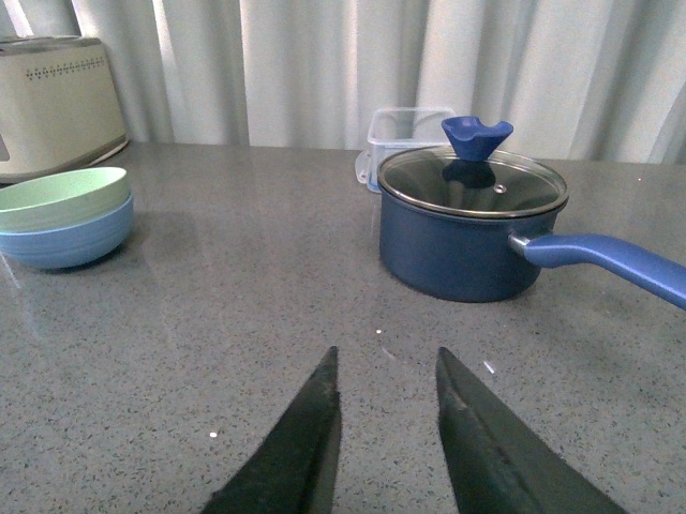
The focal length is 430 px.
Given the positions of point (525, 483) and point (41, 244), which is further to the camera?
point (41, 244)

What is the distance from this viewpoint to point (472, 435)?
7.5cm

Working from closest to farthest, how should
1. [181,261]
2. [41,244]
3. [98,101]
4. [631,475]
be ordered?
[631,475] → [41,244] → [181,261] → [98,101]

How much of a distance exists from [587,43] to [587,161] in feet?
0.622

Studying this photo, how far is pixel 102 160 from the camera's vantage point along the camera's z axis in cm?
72.6

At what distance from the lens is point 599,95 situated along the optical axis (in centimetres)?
69.2

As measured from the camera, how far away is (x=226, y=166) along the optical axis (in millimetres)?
700

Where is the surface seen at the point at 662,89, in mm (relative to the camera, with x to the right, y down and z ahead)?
(506, -274, 670)

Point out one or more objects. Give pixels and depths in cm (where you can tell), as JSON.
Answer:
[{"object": "blue bowl", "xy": [65, 237], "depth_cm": 38.4}, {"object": "green bowl", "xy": [62, 198]}]

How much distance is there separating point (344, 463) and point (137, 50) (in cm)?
80.0

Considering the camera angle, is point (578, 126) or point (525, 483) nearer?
point (525, 483)

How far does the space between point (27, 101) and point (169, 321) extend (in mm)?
449

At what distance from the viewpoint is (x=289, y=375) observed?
30.7 cm

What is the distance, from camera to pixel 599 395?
291mm

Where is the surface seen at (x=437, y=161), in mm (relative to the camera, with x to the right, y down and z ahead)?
(94, -101, 426)

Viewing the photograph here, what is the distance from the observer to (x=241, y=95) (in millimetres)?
784

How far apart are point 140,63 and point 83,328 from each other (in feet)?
1.991

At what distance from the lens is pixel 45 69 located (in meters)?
0.602
